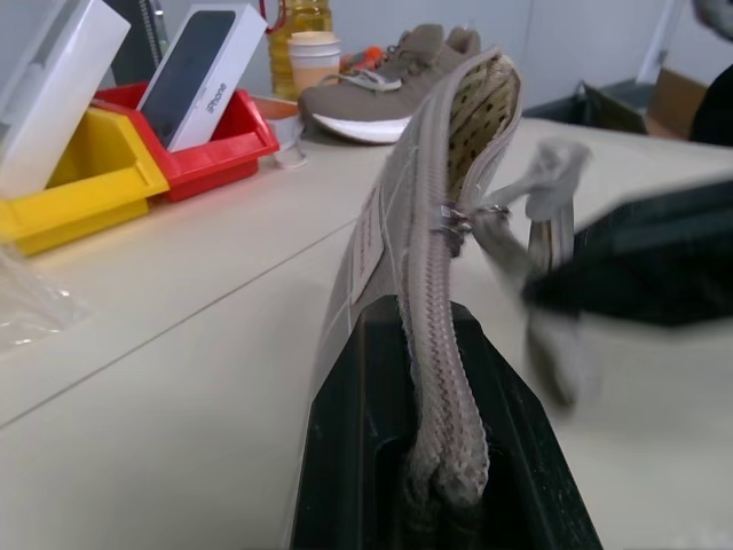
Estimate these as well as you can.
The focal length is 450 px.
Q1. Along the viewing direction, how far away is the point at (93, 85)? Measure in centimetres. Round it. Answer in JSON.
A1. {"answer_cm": 36}

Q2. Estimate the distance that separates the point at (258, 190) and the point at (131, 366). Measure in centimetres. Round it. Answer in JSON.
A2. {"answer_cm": 23}

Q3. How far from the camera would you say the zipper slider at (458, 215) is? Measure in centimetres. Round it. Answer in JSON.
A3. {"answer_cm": 8}

